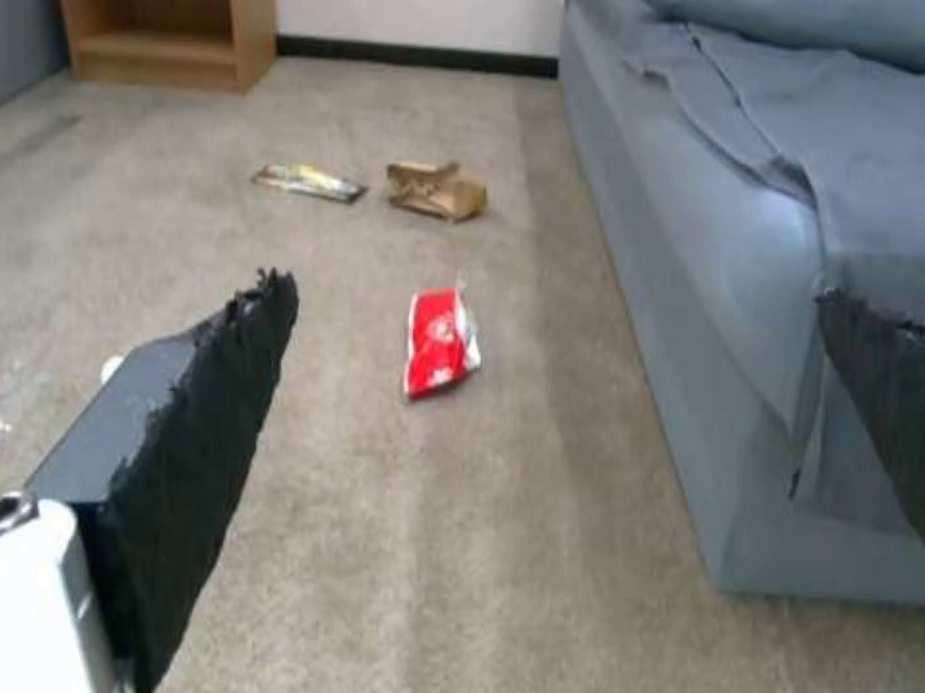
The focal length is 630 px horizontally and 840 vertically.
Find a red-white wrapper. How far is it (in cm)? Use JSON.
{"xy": [441, 341], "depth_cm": 80.7}
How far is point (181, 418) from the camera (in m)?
0.075
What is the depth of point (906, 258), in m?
0.409
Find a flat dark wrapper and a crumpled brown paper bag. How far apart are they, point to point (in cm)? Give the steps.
Flat dark wrapper: at (310, 182), depth: about 118.3 cm
Crumpled brown paper bag: at (437, 191), depth: about 112.8 cm
Gap in the image plane: about 24.7 cm
Depth gap = 118.3 - 112.8 = 5.5 cm
Total distance = sqrt(gap in the image plane^2 + depth gap^2) = sqrt(24.7^2 + 5.5^2) = 25.3 cm
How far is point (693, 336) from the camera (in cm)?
60.1
